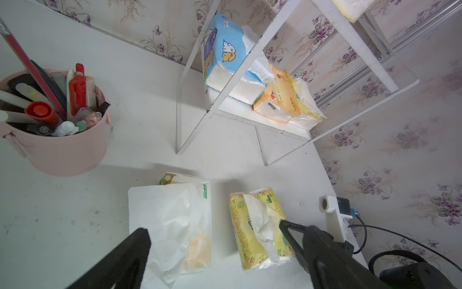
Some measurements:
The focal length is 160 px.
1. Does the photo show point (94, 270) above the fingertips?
no
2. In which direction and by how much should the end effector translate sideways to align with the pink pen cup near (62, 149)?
194 mm to the left
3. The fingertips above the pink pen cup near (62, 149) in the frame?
no
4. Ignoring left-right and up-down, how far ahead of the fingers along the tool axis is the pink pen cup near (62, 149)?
around 103 mm
